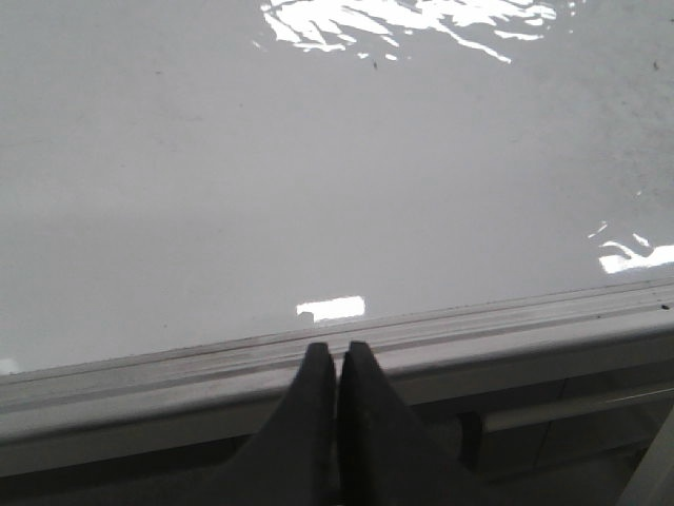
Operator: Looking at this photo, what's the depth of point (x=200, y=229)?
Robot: I'd say 179 mm.
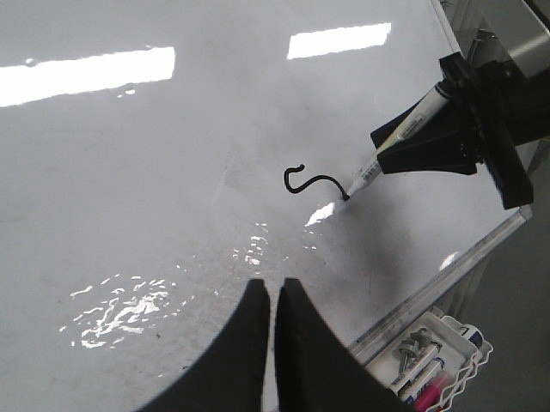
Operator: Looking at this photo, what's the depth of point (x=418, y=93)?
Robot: I'd say 519 mm.
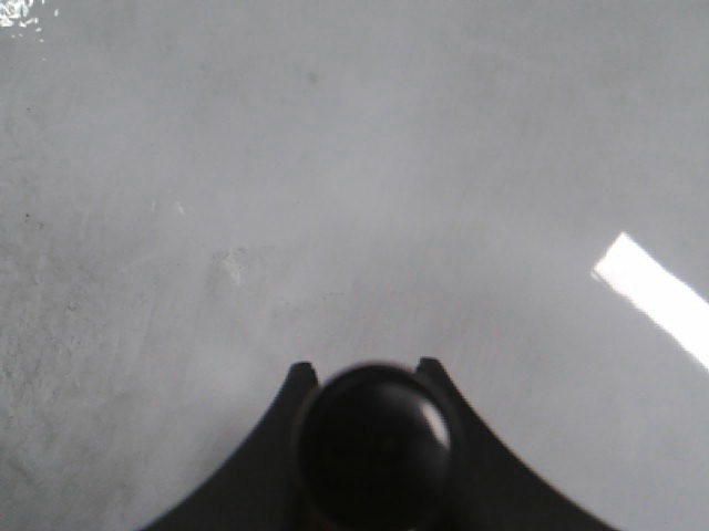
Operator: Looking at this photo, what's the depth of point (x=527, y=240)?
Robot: I'd say 208 mm.
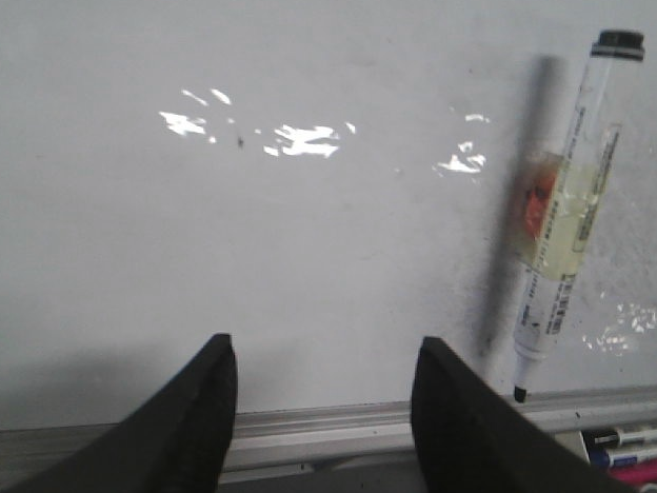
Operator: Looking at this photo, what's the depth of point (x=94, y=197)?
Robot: I'd say 142 mm.
